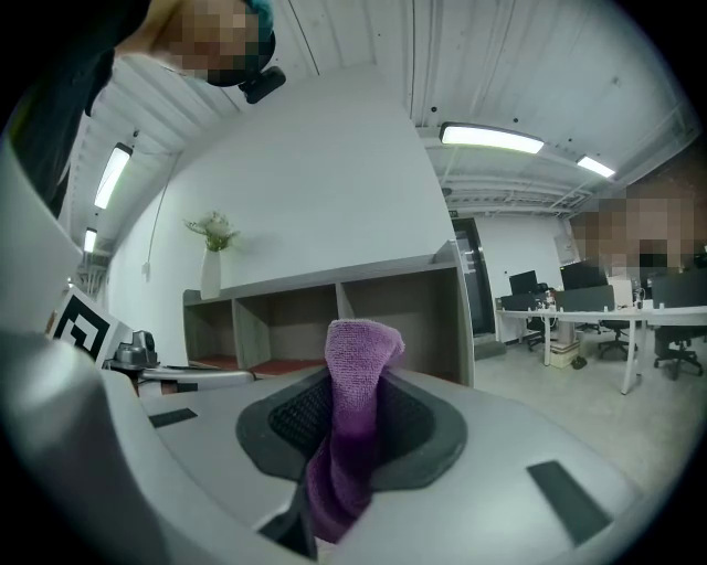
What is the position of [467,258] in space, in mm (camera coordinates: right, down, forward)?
(2182, -469, 2837)

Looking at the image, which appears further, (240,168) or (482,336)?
(482,336)

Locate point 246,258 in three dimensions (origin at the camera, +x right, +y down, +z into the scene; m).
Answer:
(-0.411, -0.093, 0.569)

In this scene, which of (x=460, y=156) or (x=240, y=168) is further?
(x=460, y=156)

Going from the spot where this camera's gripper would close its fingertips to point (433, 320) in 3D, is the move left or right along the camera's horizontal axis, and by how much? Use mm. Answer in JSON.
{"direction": "right", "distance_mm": 223}

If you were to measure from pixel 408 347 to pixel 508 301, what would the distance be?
3.10 m

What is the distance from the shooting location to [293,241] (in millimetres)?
540

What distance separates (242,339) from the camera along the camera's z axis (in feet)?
1.32

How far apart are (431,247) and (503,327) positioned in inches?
132.60

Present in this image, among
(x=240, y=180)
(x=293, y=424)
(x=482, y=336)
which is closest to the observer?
(x=293, y=424)

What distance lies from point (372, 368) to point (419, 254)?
17.33 inches

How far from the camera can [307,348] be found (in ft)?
1.58

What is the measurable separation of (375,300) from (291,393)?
0.40 metres

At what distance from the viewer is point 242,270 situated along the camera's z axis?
0.57 metres

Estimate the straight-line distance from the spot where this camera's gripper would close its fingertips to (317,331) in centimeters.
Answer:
40.0

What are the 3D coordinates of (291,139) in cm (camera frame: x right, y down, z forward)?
(-30.1, -68.2, 61.8)

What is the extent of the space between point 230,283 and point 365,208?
582 millimetres

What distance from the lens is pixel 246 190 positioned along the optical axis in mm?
619

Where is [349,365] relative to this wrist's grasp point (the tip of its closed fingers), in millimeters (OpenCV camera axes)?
(4, -9, -24)

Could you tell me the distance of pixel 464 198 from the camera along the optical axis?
2.52m

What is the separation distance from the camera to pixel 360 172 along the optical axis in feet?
1.74

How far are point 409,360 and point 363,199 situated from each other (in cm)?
51.5

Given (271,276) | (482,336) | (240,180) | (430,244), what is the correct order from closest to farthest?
(430,244) < (271,276) < (240,180) < (482,336)

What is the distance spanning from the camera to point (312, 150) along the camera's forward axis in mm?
583

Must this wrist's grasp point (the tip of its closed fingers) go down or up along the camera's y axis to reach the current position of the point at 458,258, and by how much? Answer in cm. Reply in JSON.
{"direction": "up", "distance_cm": 10.3}

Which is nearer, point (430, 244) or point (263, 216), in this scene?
point (430, 244)

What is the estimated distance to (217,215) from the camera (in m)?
0.47
